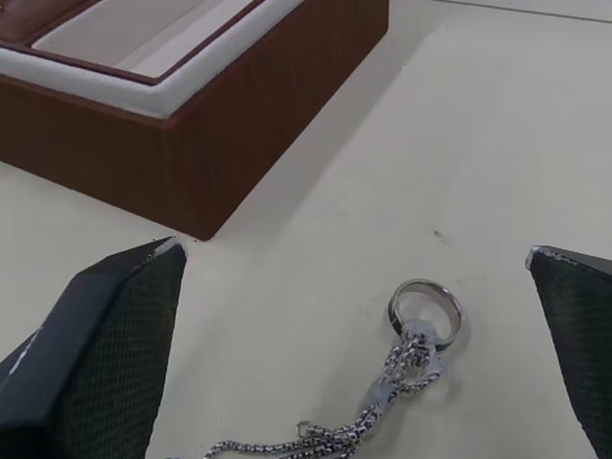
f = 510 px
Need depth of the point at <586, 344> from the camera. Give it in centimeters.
8.2

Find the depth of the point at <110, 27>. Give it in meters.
0.194

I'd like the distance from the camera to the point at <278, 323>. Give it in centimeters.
15.2

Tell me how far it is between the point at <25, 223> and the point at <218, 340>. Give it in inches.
3.9

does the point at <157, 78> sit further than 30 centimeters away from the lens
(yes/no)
no

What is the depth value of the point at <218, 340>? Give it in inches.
5.9

